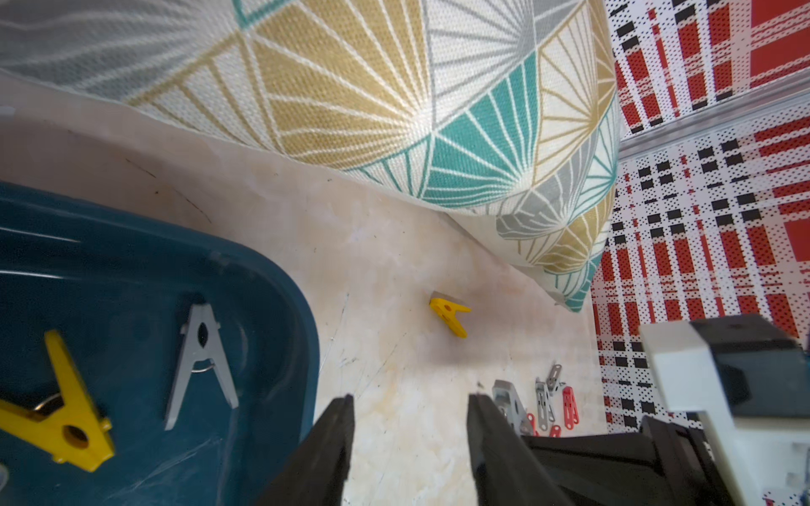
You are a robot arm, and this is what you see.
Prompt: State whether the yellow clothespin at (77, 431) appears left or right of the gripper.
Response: Left

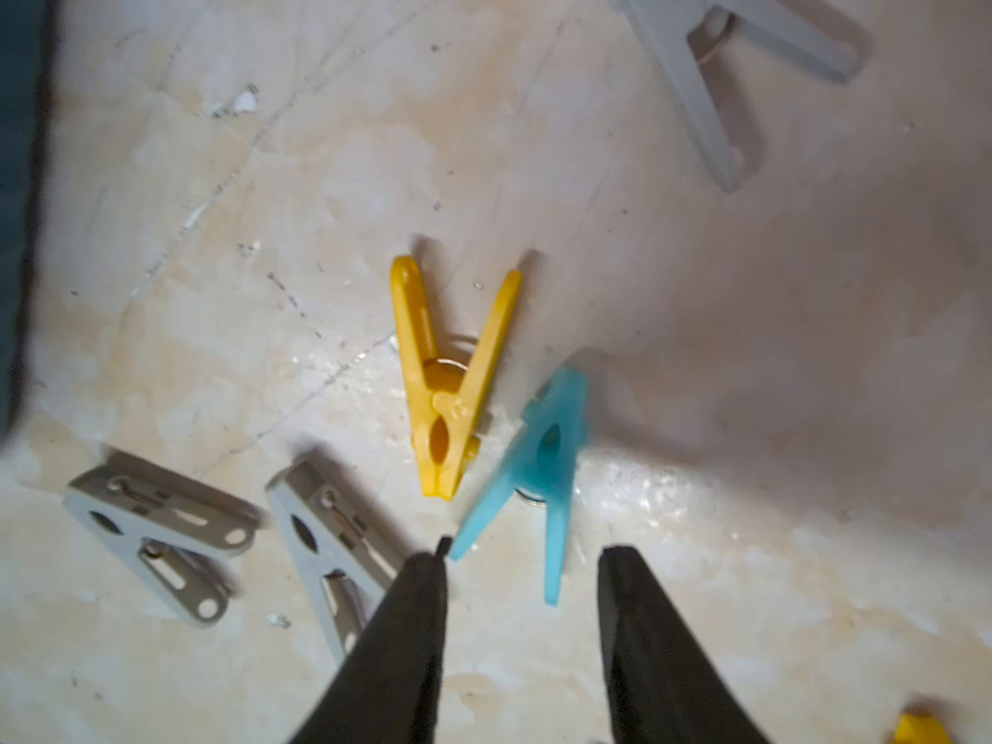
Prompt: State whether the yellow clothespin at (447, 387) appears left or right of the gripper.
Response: Left

